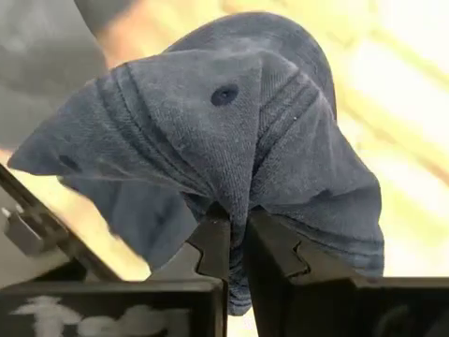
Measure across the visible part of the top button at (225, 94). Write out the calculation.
True size ~ 1.0 cm
Endpoints: (211, 102), (236, 89)
Size in the image = sqrt((236 - 211)**2 + (102 - 89)**2) = 28 px
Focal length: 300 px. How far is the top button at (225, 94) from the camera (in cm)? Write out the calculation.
Distance from the camera = focal length * true size / size in the image = 300 * 1.0 / 28 = 10.7 cm
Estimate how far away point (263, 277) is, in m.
0.076
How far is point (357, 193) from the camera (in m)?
0.128
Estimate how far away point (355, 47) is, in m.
0.333
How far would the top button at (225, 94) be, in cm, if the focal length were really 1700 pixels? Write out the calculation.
Distance from the camera = focal length * true size / size in the image = 1700 * 1.0 / 28 = 60.7 cm
